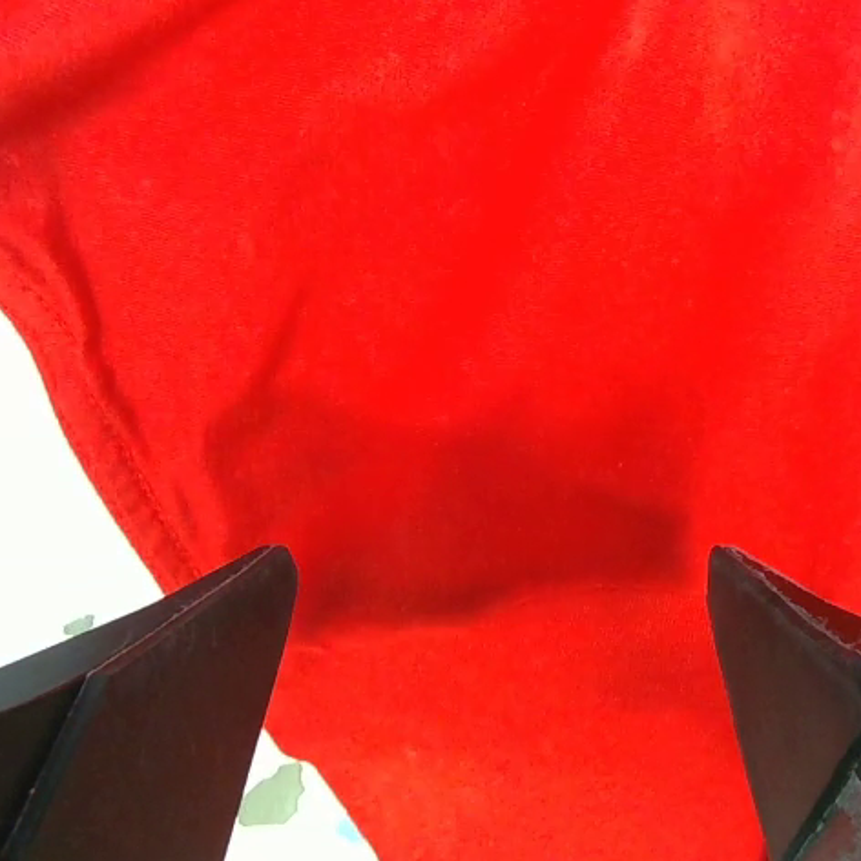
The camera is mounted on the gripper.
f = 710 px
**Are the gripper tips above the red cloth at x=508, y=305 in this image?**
no

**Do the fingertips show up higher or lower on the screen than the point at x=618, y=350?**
lower

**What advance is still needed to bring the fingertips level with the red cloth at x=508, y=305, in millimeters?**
42 millimeters

